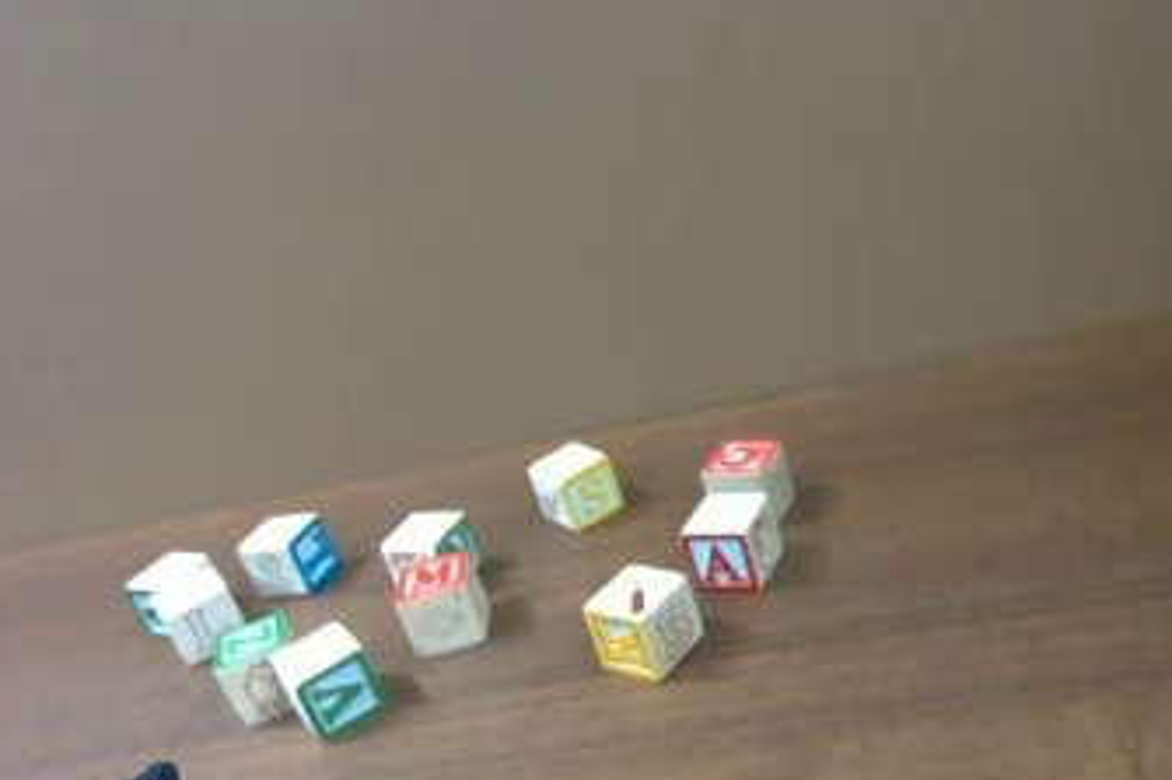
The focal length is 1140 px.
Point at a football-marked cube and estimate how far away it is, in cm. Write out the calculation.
Location: (645, 617)
Opposite edges: (604, 663), (686, 582)
Apparent size = √((686 - 604)² + (663 - 582)²) = 115 px
True size ≈ 4.6 cm
Distance from the camera = focal length · true size / apparent size = 1140 · 4.6 / 115 = 45.6 cm
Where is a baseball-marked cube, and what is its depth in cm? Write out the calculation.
Location: (442, 603)
Opposite edges: (428, 560), (458, 650)
Apparent size = √((458 - 428)² + (650 - 560)²) = 95 px
True size ≈ 4.0 cm
Distance from the camera = focal length · true size / apparent size = 1140 · 4.0 / 95 = 48.0 cm
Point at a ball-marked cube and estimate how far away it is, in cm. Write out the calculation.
Location: (729, 536)
Opposite edges: (683, 542), (778, 542)
Apparent size = 778 - 683 = 95 px
True size ≈ 3.9 cm
Distance from the camera = focal length · true size / apparent size = 1140 · 3.9 / 95 = 46.8 cm
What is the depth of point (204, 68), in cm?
57.6
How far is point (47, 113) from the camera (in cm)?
58.9
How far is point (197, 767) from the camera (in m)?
0.45
